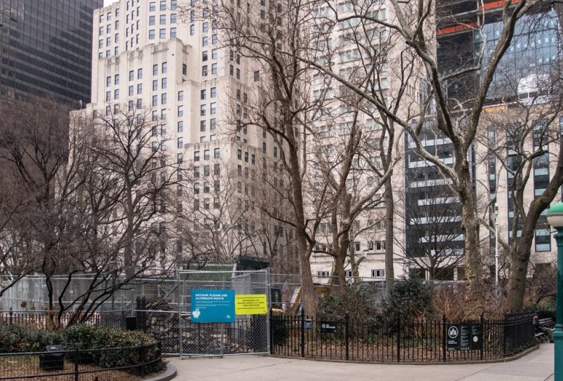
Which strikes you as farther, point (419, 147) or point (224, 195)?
point (224, 195)

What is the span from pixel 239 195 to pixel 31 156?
3482 cm

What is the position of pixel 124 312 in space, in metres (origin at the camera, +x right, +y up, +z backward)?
(-4.65, -3.60, -18.51)

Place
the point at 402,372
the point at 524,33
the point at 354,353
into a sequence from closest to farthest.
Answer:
the point at 402,372
the point at 354,353
the point at 524,33

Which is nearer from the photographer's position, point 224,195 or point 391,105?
point 391,105

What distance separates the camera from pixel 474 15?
93.4 ft

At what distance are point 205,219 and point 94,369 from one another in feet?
156

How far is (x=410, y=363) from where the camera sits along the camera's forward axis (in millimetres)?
15944

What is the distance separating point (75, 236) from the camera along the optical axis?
16940 millimetres

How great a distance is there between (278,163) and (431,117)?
38.8ft

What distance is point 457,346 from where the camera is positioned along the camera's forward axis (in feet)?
54.4

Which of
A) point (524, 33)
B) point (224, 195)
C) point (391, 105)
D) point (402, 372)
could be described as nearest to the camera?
point (402, 372)

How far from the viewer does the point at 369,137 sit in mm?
32370

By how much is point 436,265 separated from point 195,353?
3894 centimetres

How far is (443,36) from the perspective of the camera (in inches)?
1624

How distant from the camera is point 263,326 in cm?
1861

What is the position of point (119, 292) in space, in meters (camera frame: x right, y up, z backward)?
(-5.31, -3.34, -20.46)

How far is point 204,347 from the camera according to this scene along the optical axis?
18.0m

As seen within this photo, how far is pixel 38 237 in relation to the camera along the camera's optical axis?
18.4 m

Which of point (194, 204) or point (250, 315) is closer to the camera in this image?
point (250, 315)

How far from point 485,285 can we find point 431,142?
170 feet

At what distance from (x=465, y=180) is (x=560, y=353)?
38.3 feet

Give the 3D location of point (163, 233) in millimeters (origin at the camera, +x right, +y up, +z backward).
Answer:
(-4306, -1552, -22803)
